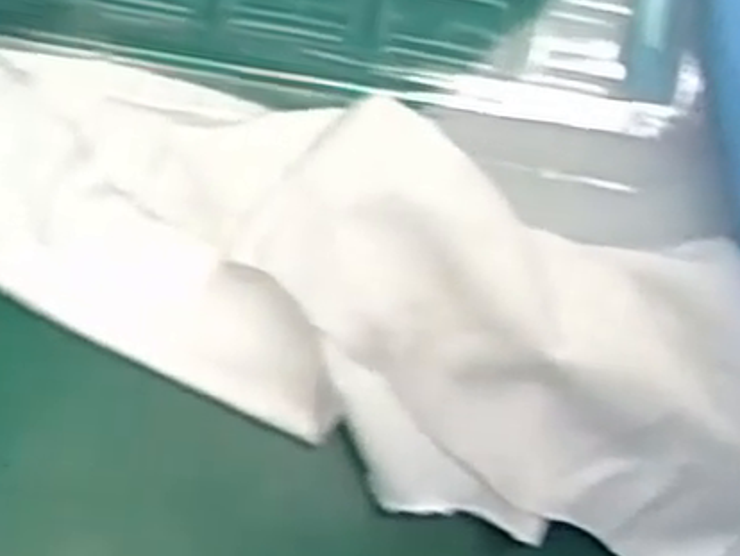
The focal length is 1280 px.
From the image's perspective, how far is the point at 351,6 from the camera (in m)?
0.339

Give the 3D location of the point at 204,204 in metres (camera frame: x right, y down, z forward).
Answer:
(-0.044, -0.019, 0.337)

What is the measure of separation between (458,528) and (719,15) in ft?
0.482

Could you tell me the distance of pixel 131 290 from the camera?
33.5 cm

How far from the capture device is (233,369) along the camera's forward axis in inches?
13.17

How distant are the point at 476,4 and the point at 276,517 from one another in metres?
0.148

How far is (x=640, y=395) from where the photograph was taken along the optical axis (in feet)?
1.030

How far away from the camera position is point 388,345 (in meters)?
0.315

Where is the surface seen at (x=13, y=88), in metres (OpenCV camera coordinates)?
(-0.095, -0.050, 0.336)

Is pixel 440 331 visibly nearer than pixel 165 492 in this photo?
Yes

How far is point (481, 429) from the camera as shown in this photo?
32.1cm

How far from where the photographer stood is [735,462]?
12.91 inches

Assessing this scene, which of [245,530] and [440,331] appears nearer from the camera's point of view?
[440,331]

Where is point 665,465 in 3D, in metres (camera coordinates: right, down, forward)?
(0.074, 0.047, 0.325)

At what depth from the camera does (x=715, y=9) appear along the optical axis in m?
0.334

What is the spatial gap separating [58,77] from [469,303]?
12.5 cm

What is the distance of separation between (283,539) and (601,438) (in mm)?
89

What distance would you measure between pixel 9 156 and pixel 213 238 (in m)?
0.058

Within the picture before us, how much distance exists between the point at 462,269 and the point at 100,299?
0.316 feet

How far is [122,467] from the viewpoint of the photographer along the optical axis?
345 mm
